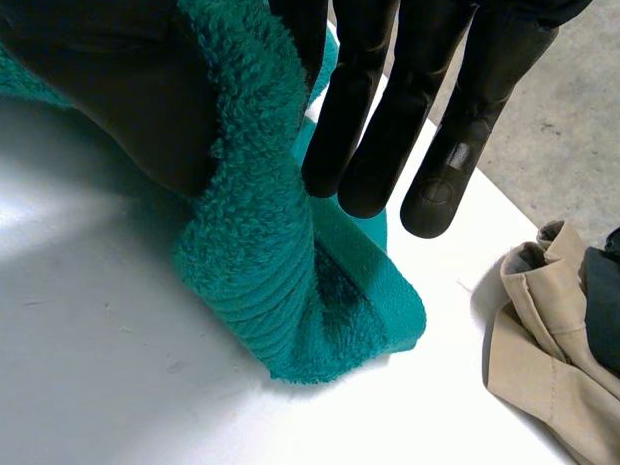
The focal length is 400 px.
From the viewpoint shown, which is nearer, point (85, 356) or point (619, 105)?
point (85, 356)

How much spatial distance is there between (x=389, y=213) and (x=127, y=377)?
21.6 centimetres

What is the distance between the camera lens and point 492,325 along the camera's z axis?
0.27 metres

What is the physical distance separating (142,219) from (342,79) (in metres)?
0.09

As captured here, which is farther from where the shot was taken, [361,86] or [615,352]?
[615,352]

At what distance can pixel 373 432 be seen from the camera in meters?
0.15

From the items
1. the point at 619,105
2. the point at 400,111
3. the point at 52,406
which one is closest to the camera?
the point at 52,406

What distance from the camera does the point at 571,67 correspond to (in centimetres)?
52.6

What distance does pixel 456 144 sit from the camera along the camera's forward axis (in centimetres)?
11.4

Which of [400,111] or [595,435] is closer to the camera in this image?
[400,111]

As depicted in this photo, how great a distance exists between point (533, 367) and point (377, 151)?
17.9 centimetres

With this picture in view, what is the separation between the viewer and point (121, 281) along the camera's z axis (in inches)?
5.05

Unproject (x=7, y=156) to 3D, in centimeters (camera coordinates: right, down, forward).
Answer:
(-10.2, -2.6, 13.1)

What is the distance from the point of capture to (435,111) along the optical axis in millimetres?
616

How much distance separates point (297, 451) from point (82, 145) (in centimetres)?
13.9

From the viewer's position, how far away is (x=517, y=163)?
0.59 meters

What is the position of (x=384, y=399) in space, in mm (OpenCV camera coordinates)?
(32, 71, 168)

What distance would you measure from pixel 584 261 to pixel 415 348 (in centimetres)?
17.6

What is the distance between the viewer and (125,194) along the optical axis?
0.15 metres

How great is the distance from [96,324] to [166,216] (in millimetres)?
53

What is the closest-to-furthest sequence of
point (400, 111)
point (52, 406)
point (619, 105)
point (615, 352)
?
point (52, 406) → point (400, 111) → point (615, 352) → point (619, 105)

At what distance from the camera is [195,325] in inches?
5.32

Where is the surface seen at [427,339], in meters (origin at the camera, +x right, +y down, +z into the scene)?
(0.064, 0.059, 0.216)
